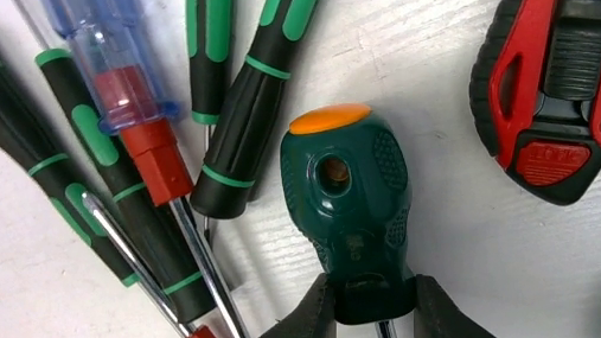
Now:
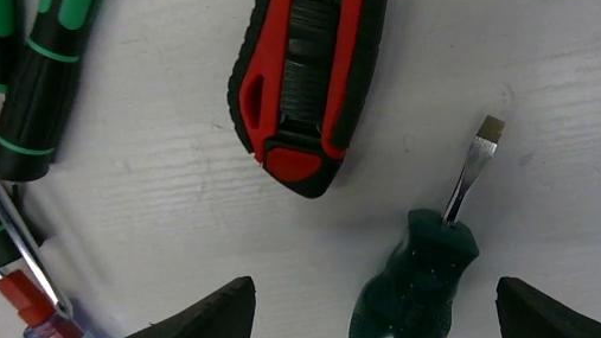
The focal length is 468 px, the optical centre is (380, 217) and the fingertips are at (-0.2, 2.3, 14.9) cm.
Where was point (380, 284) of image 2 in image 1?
out of view
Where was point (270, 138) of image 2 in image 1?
[525, 131]
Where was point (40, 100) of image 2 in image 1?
[253, 123]
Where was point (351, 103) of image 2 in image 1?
out of view
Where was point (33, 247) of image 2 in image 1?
[226, 292]
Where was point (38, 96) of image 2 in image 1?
[253, 118]
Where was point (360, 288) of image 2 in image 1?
out of view
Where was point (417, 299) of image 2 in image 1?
out of view
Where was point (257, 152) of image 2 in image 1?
[506, 151]
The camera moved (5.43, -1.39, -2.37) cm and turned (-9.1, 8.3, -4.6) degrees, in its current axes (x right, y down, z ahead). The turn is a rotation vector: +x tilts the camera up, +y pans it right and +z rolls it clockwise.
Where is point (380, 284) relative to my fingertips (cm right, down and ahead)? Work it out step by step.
Same point in image 1: out of view, so can't triangulate
Depth by eye ≈ 15.8 cm
Right of the camera = (x - centre x) × depth / focal length = (380 - 380) × 15.8 / 468 = 0.0 cm
Down from the camera = (y - centre y) × depth / focal length = (284 - 217) × 15.8 / 468 = 2.3 cm
Offset = (right, down, depth) - fingertips = (0.0, 2.3, 15.8) - (-0.2, 2.3, 14.9) = (0.2, 0.0, 0.9) cm
Is that point where the fingertips would close? maybe
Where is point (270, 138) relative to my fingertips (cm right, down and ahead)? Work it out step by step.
Same point in image 1: (525, 131)
Lens distortion: small
Without the rotation = (525, 131) rotated by (9.1, -8.3, 4.6) degrees = (467, 65)
Shift in x = 467 - 270 = 197 px
Pixels from centre = 467 - 380 = 87 px
Depth = (focal length × move right - pixels from centre × move ahead) / shift = (468 × 5.43 - 87 × (-2.37)) / 197 = (2541.24 - (-206.19)) / 197 = 2747.43 / 197 = 13.9 cm
Right of the camera = (x - centre x) × depth / focal length = (270 - 380) × 13.9 / 468 = -3.3 cm
Down from the camera = (y - centre y) × depth / focal length = (138 - 217) × 13.9 / 468 = -2.3 cm
Offset = (right, down, depth) - fingertips = (-3.3, -2.3, 13.9) - (-0.2, 2.3, 14.9) = (-3.1, -4.6, -1.0) cm
Is that point where the fingertips would close? no
